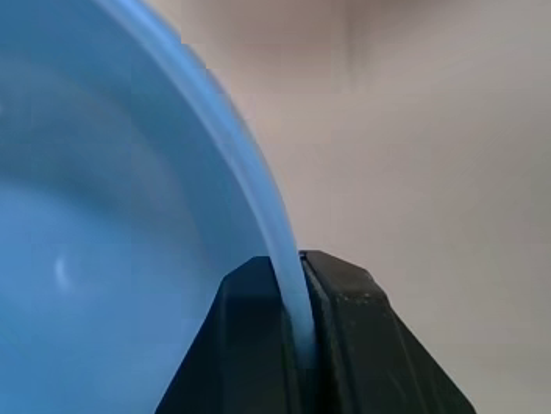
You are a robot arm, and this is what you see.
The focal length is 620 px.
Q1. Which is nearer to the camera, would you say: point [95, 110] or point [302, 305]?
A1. Point [302, 305].

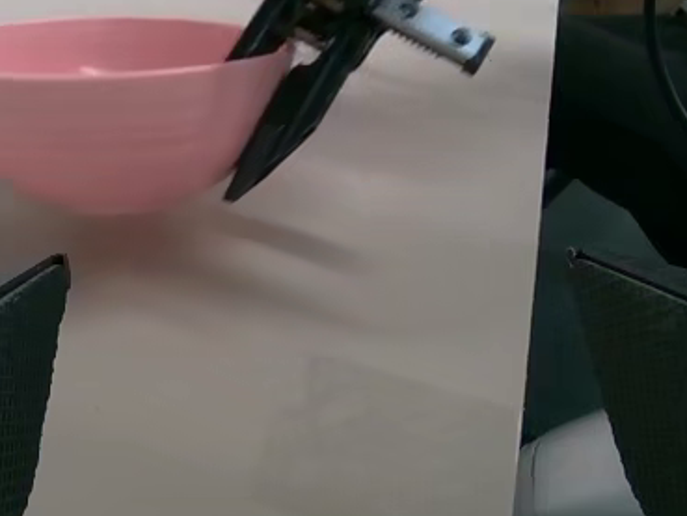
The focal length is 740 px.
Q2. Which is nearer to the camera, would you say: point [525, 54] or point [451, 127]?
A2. Point [451, 127].

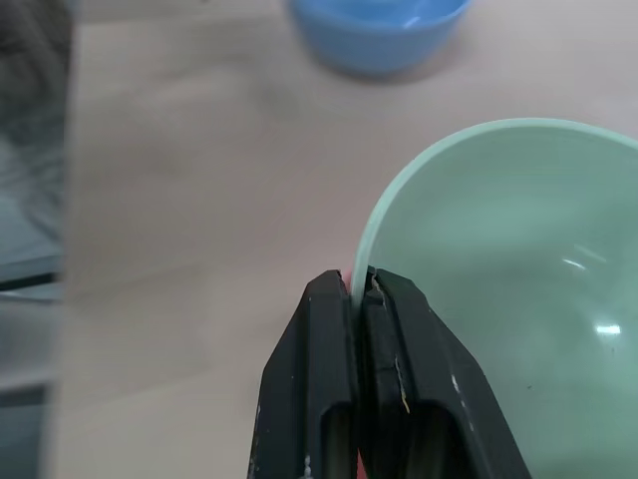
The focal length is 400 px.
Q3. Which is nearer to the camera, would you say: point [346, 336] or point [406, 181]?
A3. Point [346, 336].

